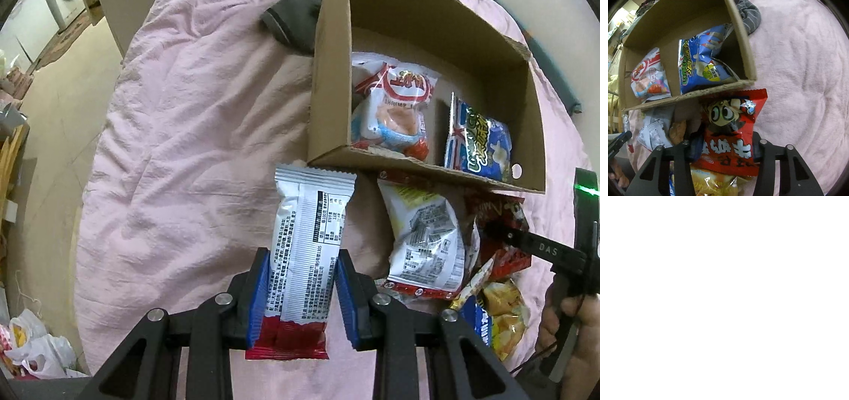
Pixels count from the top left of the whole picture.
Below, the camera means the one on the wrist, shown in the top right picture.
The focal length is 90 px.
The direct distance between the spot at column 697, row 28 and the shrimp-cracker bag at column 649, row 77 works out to 0.139 m.
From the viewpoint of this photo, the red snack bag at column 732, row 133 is 0.078 m away.
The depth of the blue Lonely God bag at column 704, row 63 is 0.091 m.
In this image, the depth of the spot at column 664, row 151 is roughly 0.060 m.
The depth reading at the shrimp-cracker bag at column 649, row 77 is 0.136 m.
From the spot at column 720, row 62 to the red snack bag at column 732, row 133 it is 0.072 m.
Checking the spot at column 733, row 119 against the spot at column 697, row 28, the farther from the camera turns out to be the spot at column 697, row 28.
